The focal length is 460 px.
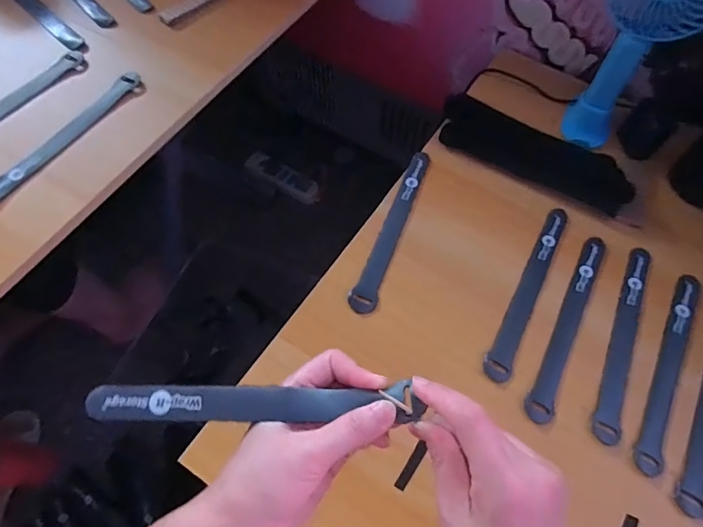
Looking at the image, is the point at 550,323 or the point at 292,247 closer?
the point at 550,323

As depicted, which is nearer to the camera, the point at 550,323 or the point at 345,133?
the point at 550,323

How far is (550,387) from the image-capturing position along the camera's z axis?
38.6 cm

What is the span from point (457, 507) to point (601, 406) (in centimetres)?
20.6

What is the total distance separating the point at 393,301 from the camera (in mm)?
428

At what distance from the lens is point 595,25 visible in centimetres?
56.8

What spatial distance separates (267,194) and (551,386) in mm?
768

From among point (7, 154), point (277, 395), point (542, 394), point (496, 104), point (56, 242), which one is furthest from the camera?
point (496, 104)

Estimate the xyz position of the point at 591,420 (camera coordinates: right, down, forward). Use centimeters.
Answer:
(20.3, 13.3, 37.5)

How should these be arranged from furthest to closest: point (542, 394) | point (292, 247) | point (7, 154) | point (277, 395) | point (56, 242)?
point (292, 247), point (7, 154), point (56, 242), point (542, 394), point (277, 395)

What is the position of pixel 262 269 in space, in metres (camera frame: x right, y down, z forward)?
(-0.188, 0.013, 0.989)

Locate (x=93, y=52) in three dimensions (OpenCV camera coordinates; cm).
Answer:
(-29.7, -24.4, 55.1)

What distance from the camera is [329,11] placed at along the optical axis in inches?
37.48

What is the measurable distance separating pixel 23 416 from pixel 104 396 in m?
0.754

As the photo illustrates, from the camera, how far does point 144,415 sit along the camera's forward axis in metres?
0.279

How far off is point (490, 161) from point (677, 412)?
0.311 m

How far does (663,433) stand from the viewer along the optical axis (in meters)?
0.370

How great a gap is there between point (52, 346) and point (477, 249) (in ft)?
2.767

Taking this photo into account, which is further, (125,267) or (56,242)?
(125,267)

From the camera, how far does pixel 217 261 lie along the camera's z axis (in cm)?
90.7

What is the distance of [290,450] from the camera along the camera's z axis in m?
0.248

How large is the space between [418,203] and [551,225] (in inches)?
5.60

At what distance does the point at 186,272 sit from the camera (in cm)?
84.8
